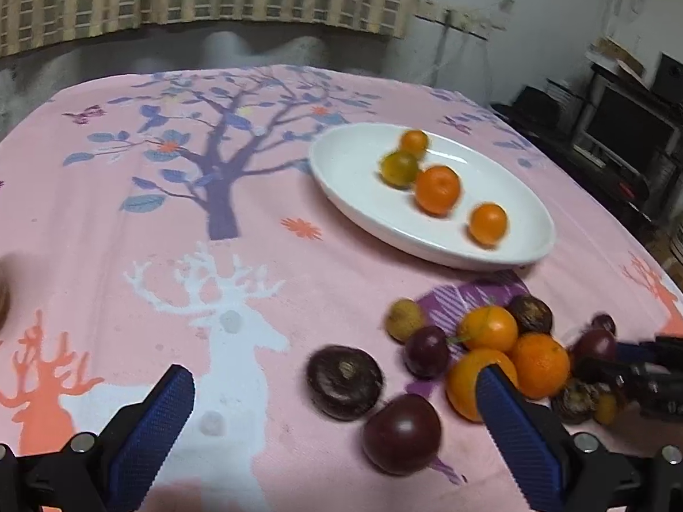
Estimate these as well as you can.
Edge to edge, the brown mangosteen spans 4.0 cm.
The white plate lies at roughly 35.7 cm from the camera.
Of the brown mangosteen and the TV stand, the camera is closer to the brown mangosteen.
